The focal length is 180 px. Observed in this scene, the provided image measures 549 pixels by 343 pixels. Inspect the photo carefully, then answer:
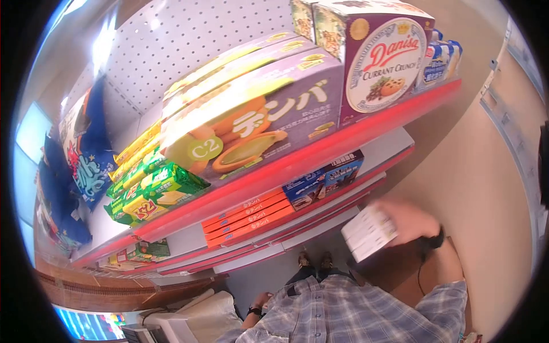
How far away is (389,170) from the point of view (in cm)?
68.2

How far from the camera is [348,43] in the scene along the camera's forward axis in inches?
3.60

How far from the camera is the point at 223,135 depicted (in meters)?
0.12

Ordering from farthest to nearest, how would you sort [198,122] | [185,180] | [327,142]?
[327,142], [185,180], [198,122]

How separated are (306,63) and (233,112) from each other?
61 millimetres

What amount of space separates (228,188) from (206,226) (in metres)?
0.26

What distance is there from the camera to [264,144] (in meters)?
0.15

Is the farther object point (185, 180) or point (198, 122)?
point (185, 180)

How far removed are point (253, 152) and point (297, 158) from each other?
5.8cm

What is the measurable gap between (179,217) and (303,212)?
348mm

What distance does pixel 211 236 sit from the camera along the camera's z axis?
360 mm

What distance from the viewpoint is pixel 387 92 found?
157mm

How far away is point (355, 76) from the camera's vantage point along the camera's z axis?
12.3 cm

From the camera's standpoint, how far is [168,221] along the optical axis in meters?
0.19

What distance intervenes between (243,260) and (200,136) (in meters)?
1.43

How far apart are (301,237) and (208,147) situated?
1.28 metres

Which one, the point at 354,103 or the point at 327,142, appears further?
the point at 327,142

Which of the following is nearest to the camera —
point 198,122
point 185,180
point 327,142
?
point 198,122

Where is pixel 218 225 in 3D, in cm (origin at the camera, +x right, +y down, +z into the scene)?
(-15.5, 13.7, 37.5)

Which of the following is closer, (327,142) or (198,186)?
(198,186)

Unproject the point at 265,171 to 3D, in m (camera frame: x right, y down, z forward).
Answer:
(-0.021, 0.006, 0.190)

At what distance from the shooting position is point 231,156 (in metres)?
0.14

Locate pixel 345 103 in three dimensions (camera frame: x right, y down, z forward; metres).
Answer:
(0.056, -0.058, 0.149)
